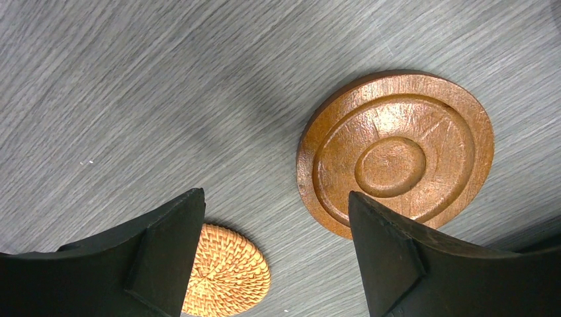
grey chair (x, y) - Not found.
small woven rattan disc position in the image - (x=227, y=270)
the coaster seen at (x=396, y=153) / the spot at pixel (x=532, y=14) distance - 8.8 centimetres.
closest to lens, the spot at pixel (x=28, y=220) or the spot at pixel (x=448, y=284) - The spot at pixel (x=448, y=284).
